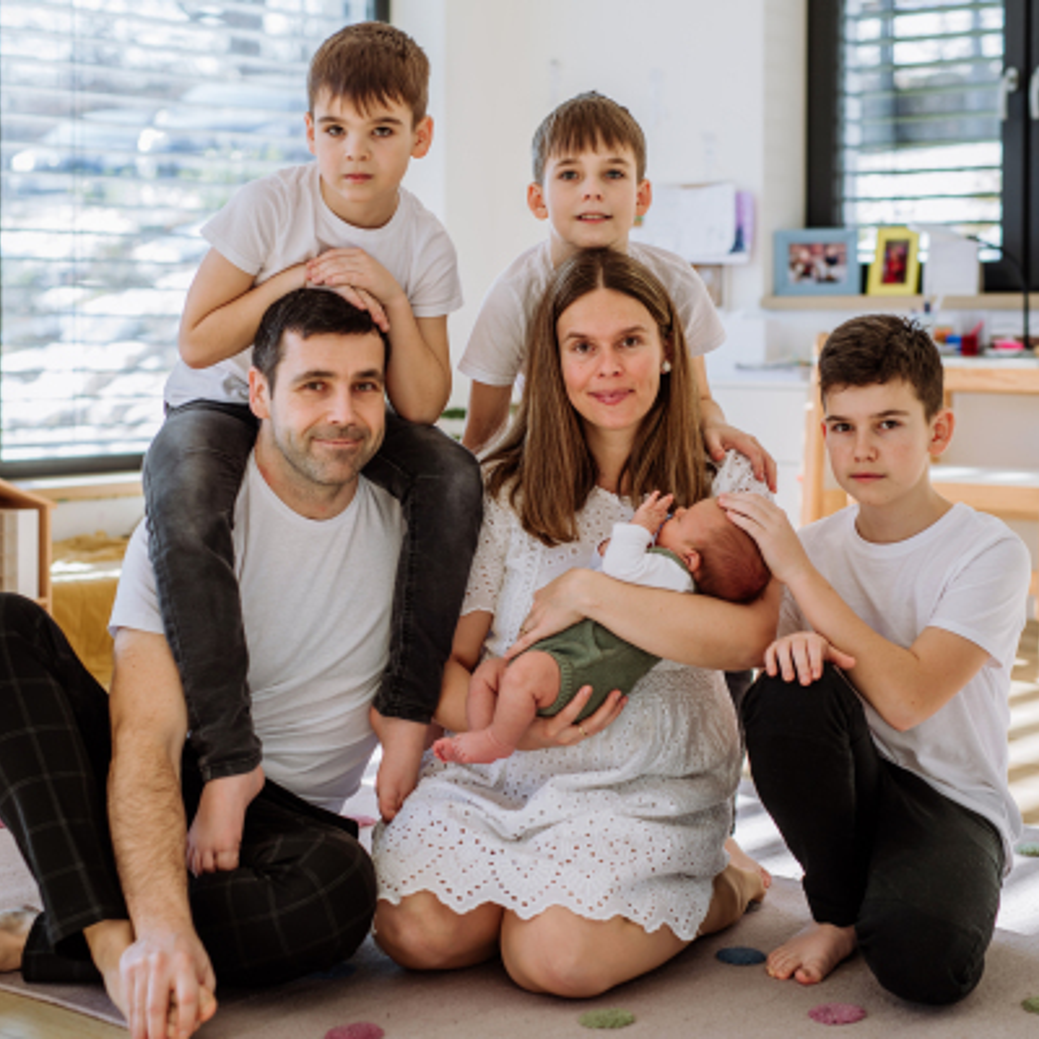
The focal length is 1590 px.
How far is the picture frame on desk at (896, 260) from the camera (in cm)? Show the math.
Endpoints: (893, 226), (893, 295)
Actual size: about 21.2 cm
Size in the image = 295 - 226 = 69 px
Depth = focal length * actual size / size in the image = 1590 * 21.2 / 69 = 488.5 cm
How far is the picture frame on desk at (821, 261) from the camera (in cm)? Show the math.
Endpoints: (774, 261), (858, 261)
Actual size: about 26.8 cm
Size in the image = 858 - 774 = 84 px
Depth = focal length * actual size / size in the image = 1590 * 26.8 / 84 = 507.3 cm
